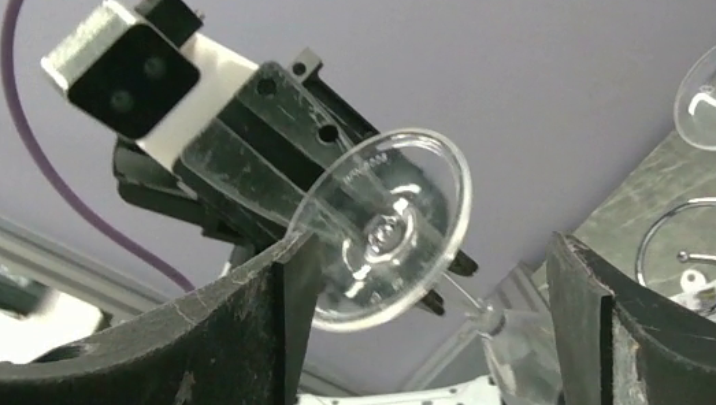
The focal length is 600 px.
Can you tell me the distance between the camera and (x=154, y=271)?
2.384 feet

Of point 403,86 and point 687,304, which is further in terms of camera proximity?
point 403,86

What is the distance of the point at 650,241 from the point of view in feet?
2.166

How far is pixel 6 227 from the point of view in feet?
2.279

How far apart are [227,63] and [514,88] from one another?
0.504 meters

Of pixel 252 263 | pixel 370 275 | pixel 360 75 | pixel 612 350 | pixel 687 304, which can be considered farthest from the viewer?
pixel 360 75

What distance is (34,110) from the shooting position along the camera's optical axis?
0.650 m

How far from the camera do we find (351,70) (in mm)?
666

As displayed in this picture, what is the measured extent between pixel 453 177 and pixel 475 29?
0.533 meters

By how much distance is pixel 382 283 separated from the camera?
0.175 metres

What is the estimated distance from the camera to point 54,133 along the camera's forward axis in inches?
26.09

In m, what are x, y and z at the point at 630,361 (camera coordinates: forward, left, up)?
(0.073, -0.035, -0.021)

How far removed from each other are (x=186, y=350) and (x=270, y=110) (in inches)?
6.60

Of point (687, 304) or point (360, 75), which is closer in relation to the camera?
point (687, 304)

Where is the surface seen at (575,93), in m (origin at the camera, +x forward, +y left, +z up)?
(0.710, -0.273, 0.137)

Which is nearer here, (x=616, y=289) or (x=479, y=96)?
(x=616, y=289)

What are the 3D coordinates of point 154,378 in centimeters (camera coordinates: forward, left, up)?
(7.3, 2.3, -2.0)

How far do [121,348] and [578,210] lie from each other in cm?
78.4

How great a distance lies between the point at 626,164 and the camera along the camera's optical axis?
76.6 centimetres

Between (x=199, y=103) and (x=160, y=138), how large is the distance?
0.82 inches

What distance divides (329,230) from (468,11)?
517 millimetres

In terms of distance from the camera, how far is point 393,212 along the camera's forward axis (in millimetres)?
188

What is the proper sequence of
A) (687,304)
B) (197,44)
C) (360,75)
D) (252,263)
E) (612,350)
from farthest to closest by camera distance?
(360,75), (687,304), (197,44), (252,263), (612,350)
